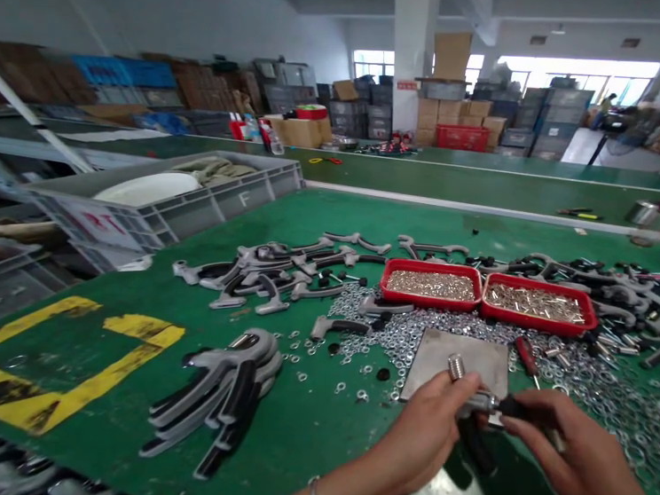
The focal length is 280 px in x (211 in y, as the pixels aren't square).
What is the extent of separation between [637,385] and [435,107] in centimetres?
429.4

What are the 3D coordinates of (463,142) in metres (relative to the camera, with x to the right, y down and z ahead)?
(1.621, -1.753, 3.054)

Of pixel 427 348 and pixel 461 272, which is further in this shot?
pixel 461 272

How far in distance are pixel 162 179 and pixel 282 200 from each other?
0.350m

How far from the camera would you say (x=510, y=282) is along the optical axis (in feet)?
1.659

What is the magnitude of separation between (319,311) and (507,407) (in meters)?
0.403

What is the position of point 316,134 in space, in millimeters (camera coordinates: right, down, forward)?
(-71, -986, 1896)

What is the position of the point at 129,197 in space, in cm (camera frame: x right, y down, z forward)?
(-56.5, -20.7, 105.9)

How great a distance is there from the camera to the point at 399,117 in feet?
13.888

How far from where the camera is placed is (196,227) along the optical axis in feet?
3.099

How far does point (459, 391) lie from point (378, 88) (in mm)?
8232

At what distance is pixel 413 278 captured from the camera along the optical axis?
1.912 ft

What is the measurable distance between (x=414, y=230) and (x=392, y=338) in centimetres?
45.8

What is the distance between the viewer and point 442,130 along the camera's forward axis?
299.0 centimetres

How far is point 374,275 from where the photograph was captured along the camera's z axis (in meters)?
0.655

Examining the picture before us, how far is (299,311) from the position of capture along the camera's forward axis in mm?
600

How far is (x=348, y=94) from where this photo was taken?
406.4 centimetres

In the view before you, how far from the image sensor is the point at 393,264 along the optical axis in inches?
23.30

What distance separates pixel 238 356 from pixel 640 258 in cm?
99.0
